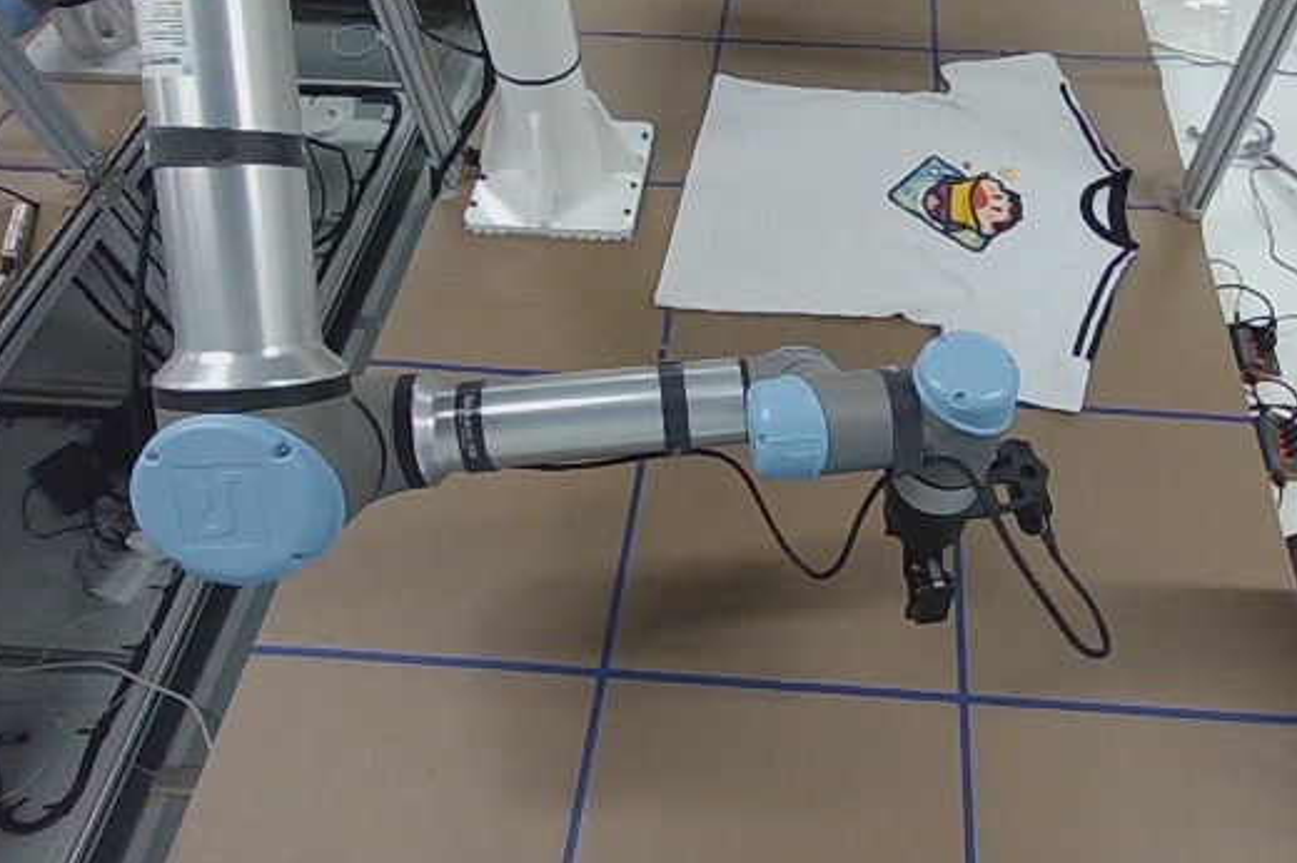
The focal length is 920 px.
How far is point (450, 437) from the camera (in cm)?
73.6
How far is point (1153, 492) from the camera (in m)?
1.161
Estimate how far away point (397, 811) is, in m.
0.943
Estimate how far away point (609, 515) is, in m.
1.140
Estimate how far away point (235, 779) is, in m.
0.959
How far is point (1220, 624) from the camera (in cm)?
105.9
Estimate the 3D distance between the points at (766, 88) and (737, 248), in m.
0.410
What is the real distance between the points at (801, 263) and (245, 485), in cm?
93.6
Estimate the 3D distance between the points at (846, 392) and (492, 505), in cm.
64.1
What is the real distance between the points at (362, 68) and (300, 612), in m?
0.744
